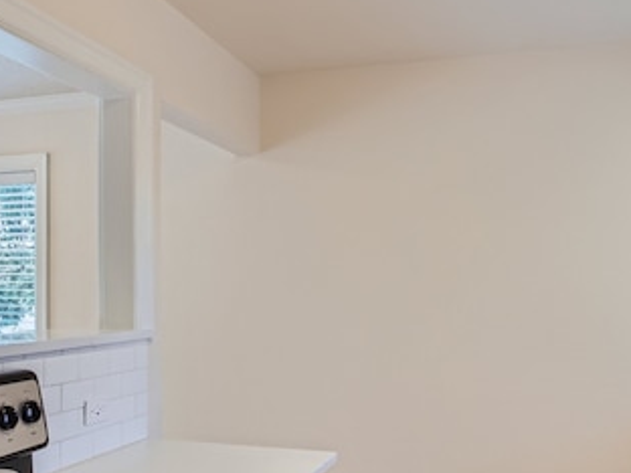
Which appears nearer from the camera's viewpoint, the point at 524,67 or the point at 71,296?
the point at 524,67

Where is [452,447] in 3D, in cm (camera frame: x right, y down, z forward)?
(60, 93, 300)

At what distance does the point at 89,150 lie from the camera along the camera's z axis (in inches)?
146

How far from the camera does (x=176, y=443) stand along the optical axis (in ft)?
6.97

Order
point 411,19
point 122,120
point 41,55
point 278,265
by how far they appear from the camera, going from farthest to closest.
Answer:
point 278,265
point 411,19
point 122,120
point 41,55

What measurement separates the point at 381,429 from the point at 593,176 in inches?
55.9

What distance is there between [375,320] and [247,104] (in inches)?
45.6

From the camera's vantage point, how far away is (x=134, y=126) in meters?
2.27

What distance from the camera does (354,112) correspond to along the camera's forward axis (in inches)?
127

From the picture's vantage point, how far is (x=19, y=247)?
149 inches

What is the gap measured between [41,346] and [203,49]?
1509 millimetres

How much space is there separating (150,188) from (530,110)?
1663 mm

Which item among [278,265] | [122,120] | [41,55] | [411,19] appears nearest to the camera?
[41,55]

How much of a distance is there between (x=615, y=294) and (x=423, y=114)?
1.12 metres

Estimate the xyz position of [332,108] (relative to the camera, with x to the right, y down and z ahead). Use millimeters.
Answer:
(76, -590, 3253)

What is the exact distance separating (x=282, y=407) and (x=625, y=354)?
1515 mm

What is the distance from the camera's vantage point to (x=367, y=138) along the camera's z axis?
3.19m

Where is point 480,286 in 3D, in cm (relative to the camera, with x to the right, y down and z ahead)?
(71, 22, 302)

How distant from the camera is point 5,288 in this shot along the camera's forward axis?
3.79m

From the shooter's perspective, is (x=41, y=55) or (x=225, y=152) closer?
(x=41, y=55)

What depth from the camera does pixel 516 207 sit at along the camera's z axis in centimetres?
300

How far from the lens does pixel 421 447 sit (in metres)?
3.03
